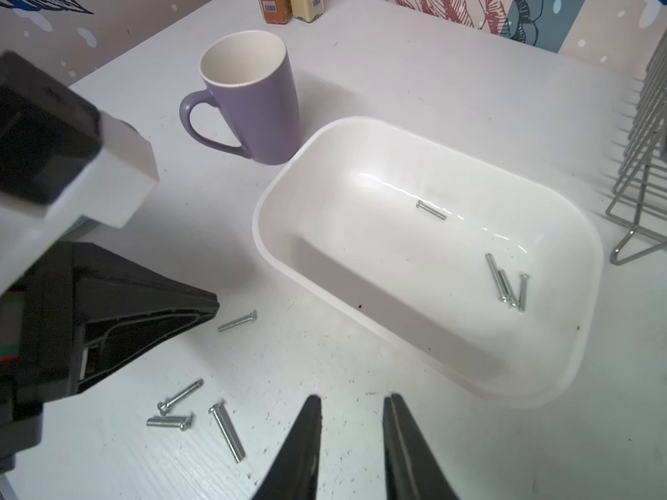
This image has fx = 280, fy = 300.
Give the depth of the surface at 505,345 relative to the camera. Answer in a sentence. Along the camera's viewing axis, the surface at 505,345 is 22.2 centimetres out.
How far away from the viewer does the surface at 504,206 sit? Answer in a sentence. Relative to the camera, the surface at 504,206 sits at a depth of 25.0 centimetres.
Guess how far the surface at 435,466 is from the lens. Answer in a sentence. The surface at 435,466 appears at a camera distance of 6.4 centimetres.
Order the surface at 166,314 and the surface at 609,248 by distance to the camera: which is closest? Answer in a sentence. Comparing the surface at 166,314 with the surface at 609,248, the nearer to the camera is the surface at 166,314.
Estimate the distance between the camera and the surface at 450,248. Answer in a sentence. The surface at 450,248 has a depth from the camera of 26.4 centimetres.
